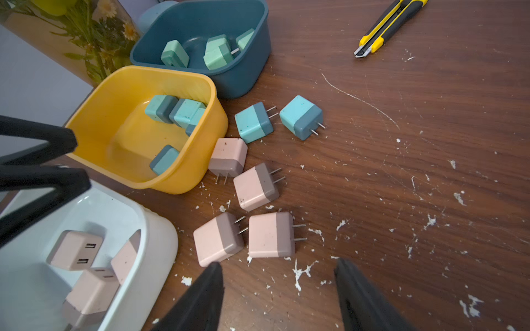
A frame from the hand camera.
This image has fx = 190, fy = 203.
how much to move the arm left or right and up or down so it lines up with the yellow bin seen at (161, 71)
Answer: Left by 18.2 centimeters and up by 8.3 centimeters.
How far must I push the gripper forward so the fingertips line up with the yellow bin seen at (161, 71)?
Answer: Around 26.5 centimeters.
